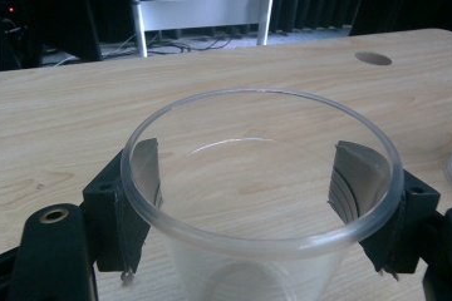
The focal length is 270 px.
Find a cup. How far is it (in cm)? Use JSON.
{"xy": [235, 147], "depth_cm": 14.8}
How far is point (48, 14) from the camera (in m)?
1.460
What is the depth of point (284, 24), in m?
2.192
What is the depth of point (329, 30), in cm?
233.5
